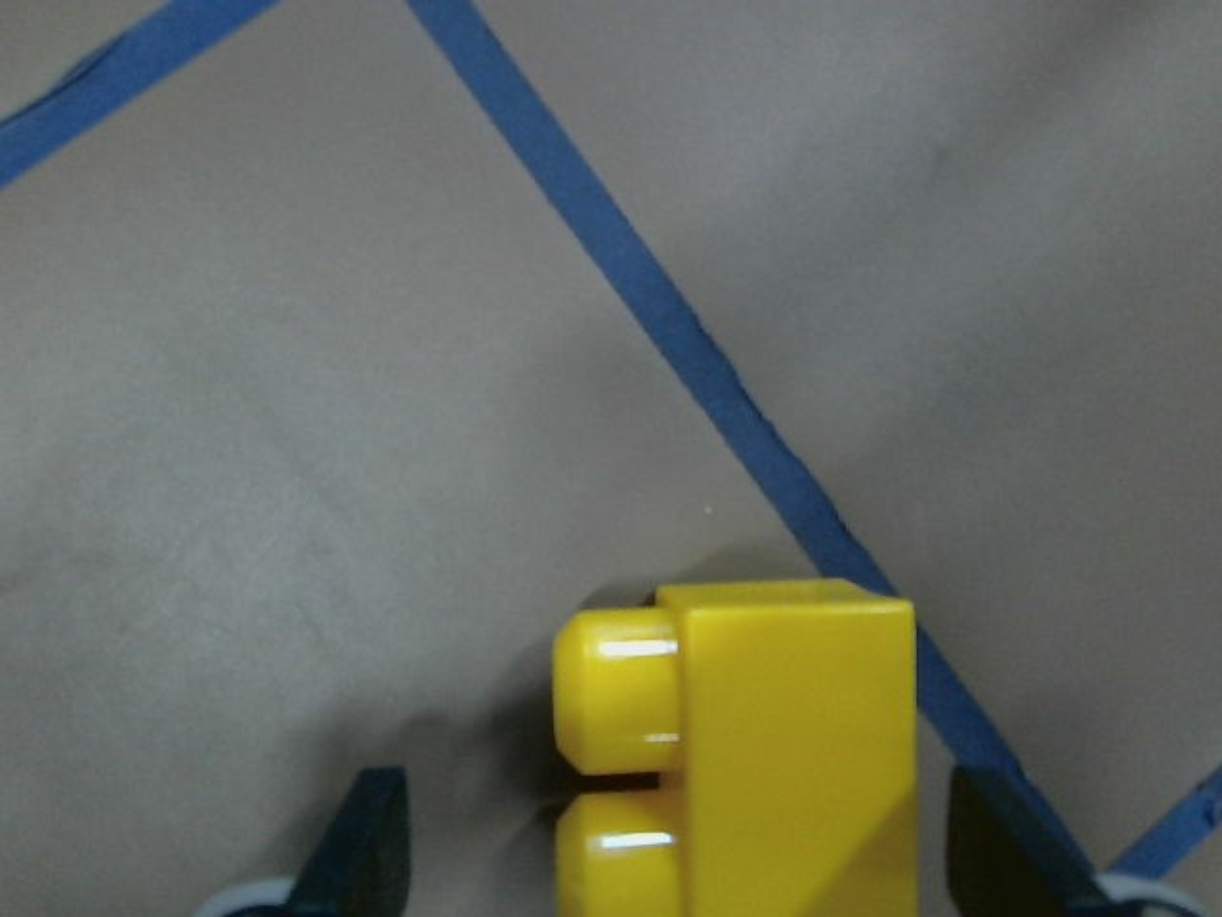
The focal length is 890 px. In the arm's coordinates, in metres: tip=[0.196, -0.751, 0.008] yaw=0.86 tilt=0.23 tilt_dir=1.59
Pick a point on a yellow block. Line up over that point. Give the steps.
Yellow block: at (766, 696)
Where the gripper would land: (684, 779)
Gap right in the picture ≈ 0.008 m
Gap up in the picture ≈ 0.019 m
Picture right, in the arm's axes = (cos(yaw), sin(yaw)) = (cos(0.86), sin(0.86)) = (0.652, 0.758)
Picture up, in the arm's axes = (-sin(yaw), cos(yaw)) = (-0.758, 0.652)
Move = gap right * picture right + gap up * picture up = 0.008 * (0.652, 0.758) + 0.019 * (-0.758, 0.652) = (-0.009, 0.018) m
New position = tip + move = (0.196, -0.751) + (-0.009, 0.018) = (0.187, -0.733) m
Length of the move = sqrt((-0.009)^2 + 0.018^2) = 0.02012 m
Lined up already (within 0.02 m)? 0.02012 >= 0.02, so no
